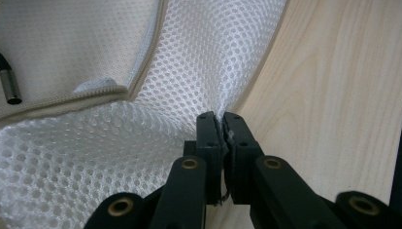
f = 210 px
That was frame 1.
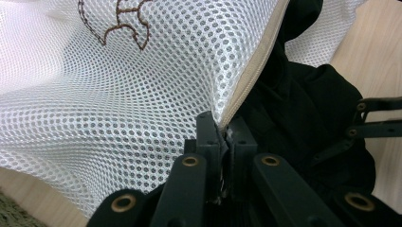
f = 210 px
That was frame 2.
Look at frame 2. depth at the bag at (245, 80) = 9.9 cm.
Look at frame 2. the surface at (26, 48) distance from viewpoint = 23.6 cm.
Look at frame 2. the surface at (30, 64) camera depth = 22.8 cm.
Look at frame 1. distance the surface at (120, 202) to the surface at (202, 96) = 5.9 cm.
